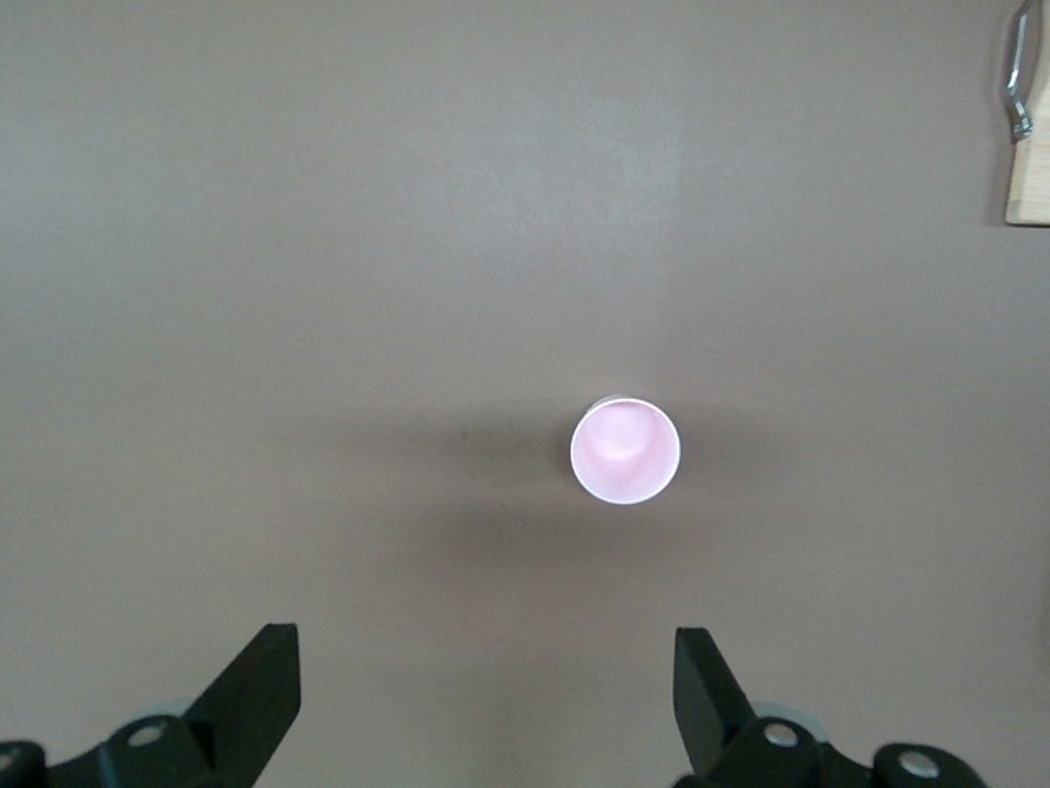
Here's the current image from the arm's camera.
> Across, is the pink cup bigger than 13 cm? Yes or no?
No
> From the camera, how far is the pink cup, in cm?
51.2 cm
